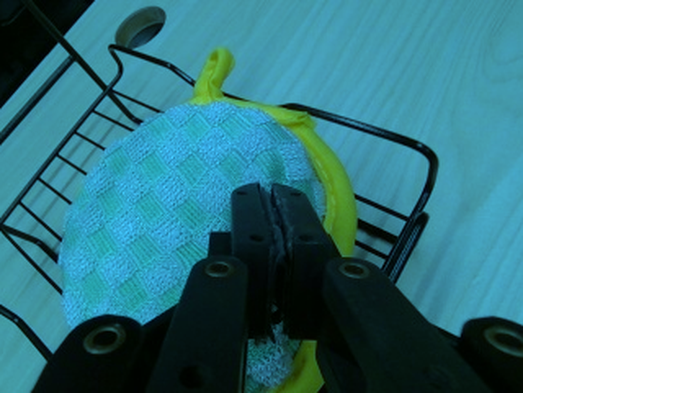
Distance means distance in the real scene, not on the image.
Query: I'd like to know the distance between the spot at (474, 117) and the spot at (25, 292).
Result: 10.8 inches
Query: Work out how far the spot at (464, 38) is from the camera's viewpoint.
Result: 8.1 inches
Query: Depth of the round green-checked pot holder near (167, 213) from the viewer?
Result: 4.9 inches
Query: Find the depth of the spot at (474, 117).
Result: 7.3 inches
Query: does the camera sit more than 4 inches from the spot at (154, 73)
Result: yes
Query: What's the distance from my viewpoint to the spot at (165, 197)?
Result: 5.0 inches
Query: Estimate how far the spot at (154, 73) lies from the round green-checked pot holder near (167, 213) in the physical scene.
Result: 7.1 inches
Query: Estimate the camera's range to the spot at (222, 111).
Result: 5.4 inches
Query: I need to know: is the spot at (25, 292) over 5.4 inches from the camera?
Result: yes
